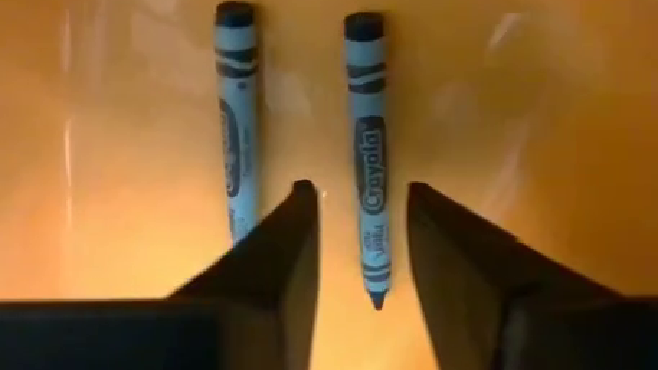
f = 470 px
Straight-line range from the fingertips to the orange tray at 28,151: 8 cm.
